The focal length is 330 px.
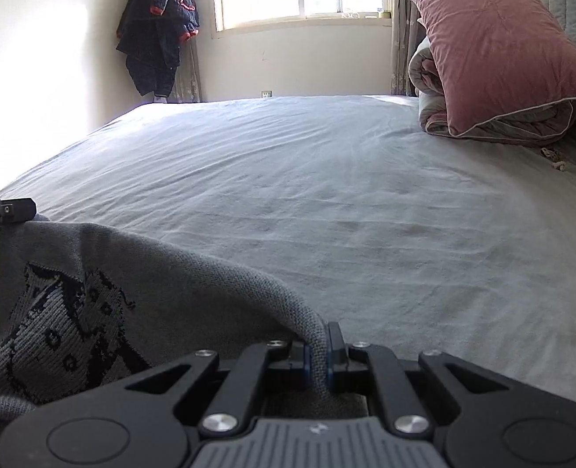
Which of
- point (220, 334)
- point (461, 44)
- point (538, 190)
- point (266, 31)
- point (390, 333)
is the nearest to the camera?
point (220, 334)

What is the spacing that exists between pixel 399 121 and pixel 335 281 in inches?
30.57

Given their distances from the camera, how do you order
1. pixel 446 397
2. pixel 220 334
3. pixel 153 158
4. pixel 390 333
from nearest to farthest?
pixel 446 397, pixel 220 334, pixel 390 333, pixel 153 158

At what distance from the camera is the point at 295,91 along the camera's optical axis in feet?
7.922

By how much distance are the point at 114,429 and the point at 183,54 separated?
9.467 feet

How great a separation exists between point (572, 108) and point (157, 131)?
1385 mm

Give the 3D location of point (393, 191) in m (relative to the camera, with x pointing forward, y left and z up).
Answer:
(0.526, -0.175, 0.073)

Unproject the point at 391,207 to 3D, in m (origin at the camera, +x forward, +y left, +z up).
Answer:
(0.477, -0.156, 0.041)

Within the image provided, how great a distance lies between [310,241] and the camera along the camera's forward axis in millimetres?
424

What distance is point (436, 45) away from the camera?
0.679 meters

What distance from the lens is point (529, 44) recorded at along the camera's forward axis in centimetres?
46.4

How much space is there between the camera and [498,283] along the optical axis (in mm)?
314

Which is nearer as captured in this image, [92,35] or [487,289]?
[487,289]

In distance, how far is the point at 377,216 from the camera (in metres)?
0.459

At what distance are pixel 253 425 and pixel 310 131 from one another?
0.898 m

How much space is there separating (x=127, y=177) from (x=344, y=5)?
2.301m

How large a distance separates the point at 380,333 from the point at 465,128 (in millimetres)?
610

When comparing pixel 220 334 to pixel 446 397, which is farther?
pixel 220 334

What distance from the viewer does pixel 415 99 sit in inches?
50.20

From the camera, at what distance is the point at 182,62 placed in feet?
7.771

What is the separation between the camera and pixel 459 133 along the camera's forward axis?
67.6cm

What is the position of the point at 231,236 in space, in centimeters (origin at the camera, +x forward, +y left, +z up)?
(45.6, 7.9, -0.3)
